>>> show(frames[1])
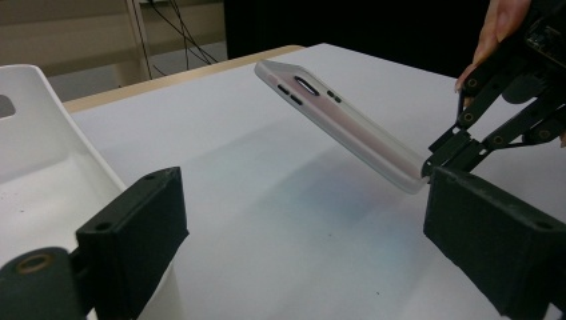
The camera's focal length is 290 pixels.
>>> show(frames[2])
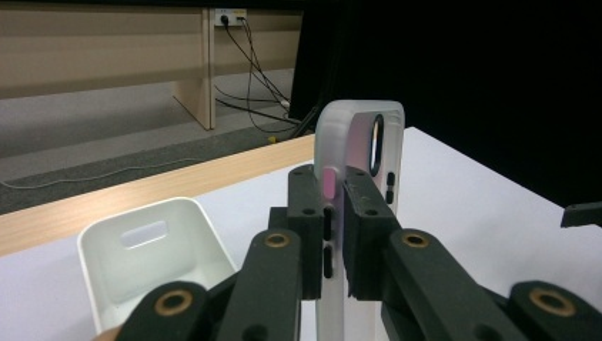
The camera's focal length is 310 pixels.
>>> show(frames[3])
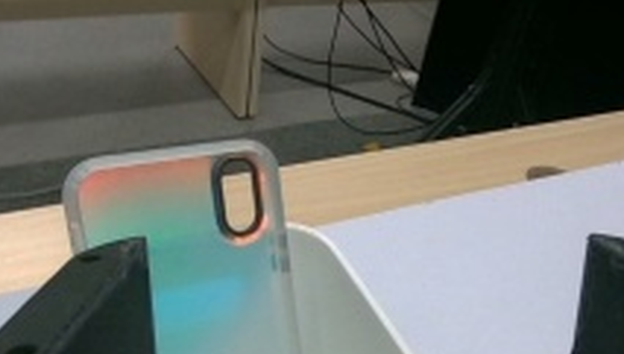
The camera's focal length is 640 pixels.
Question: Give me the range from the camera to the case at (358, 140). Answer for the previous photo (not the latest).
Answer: approx. 4.9 inches

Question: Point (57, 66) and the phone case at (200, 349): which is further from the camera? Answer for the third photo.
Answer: point (57, 66)

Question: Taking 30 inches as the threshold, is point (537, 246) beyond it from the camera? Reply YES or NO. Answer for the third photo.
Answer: NO

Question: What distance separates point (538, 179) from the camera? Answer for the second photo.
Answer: approx. 37.3 inches

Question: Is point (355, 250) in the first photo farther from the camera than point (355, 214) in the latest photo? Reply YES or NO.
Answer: NO

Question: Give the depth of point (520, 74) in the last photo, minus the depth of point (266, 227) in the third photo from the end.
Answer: 49.2 inches

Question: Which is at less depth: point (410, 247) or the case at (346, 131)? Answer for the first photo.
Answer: the case at (346, 131)

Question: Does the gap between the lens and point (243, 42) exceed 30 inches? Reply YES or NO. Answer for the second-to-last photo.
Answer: YES

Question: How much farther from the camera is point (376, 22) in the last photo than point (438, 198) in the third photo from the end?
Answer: 63.7 inches

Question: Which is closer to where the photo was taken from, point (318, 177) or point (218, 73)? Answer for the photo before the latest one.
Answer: point (318, 177)

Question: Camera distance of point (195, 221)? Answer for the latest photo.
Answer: approx. 8.4 inches

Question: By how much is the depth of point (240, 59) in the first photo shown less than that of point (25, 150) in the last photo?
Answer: 36.6 inches

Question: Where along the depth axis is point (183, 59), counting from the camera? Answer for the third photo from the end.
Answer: approx. 67.6 inches

